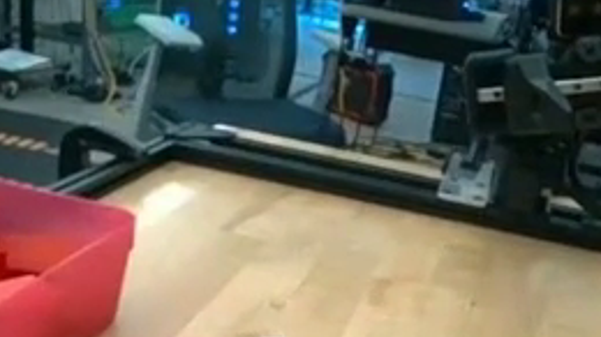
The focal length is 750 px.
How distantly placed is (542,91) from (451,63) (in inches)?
30.96

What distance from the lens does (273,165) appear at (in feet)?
2.629

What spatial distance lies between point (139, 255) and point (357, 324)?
0.176 meters

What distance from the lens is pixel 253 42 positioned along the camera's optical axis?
108.29 inches

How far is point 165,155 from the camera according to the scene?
0.808m

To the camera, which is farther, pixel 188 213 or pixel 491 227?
pixel 491 227

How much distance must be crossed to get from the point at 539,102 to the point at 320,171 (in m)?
0.309

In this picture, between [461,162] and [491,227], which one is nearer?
[491,227]

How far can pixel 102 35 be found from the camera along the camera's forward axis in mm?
4613

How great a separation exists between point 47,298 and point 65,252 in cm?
8.6

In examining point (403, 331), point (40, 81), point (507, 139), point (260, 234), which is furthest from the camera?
point (40, 81)

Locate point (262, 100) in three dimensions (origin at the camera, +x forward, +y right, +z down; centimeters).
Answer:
(274.8, -12.4, -23.5)

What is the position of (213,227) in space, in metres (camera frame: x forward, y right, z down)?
(0.652, -0.071, 0.051)

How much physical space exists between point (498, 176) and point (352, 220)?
0.162 metres

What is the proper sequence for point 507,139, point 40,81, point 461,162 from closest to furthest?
1. point 507,139
2. point 461,162
3. point 40,81

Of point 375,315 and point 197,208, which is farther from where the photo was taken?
point 197,208

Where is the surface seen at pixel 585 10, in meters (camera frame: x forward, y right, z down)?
(0.548, 0.212, -0.118)

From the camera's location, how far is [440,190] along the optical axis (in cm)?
77.1

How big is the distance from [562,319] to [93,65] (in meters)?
4.603

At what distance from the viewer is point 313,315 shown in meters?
0.514

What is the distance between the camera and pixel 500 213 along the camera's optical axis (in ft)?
2.431

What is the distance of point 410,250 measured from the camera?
2.141 feet

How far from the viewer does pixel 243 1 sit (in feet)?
8.804
